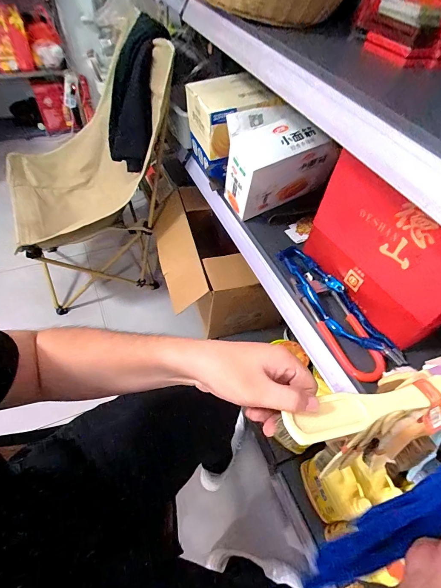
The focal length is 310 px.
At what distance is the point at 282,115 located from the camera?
736mm

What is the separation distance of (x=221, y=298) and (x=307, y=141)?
1.512 ft

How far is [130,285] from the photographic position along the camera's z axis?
1398mm

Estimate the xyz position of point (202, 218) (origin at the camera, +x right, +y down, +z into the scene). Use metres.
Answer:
(-0.070, -0.289, 1.208)

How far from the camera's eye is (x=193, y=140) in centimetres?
92.7

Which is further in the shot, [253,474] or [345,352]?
[253,474]

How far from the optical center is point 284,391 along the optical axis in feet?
0.83

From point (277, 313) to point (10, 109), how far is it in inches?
91.79

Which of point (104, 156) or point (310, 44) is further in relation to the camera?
point (104, 156)

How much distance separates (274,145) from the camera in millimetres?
684

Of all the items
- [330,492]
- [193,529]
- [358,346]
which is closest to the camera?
[358,346]

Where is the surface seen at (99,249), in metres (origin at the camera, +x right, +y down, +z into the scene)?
(-0.602, -0.222, 1.559)

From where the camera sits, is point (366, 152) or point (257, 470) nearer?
point (366, 152)

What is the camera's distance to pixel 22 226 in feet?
3.86

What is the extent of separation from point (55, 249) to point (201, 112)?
1.02m

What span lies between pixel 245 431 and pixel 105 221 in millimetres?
921

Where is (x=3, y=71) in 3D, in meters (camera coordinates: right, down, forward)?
(-1.205, -1.233, 1.757)

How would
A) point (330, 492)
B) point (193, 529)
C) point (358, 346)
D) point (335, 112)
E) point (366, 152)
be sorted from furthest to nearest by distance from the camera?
point (193, 529) > point (330, 492) > point (358, 346) > point (335, 112) > point (366, 152)

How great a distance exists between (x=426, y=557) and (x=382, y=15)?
74.5 cm

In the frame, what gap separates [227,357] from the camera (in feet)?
0.90

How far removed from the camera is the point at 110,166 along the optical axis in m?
1.22

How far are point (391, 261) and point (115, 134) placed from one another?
104.1 centimetres

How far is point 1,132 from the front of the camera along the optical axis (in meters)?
2.13
